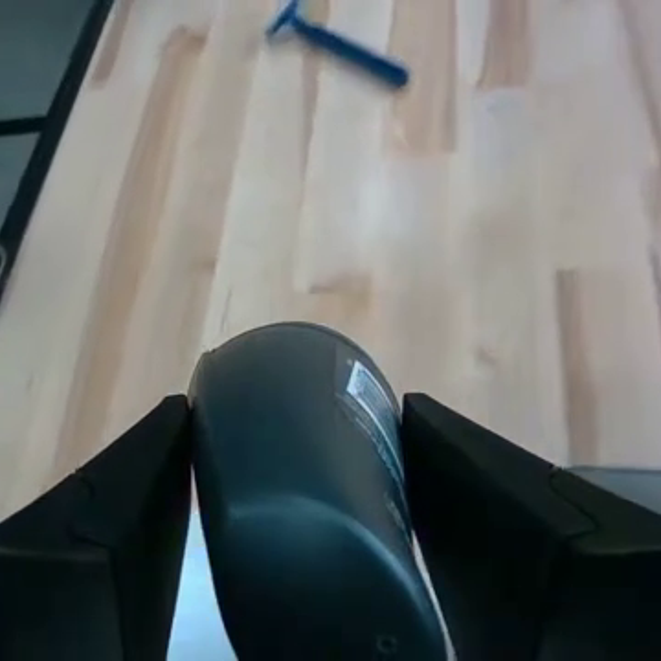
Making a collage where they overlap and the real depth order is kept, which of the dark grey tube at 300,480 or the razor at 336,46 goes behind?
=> the razor
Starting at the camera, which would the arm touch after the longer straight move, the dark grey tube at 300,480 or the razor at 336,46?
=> the razor
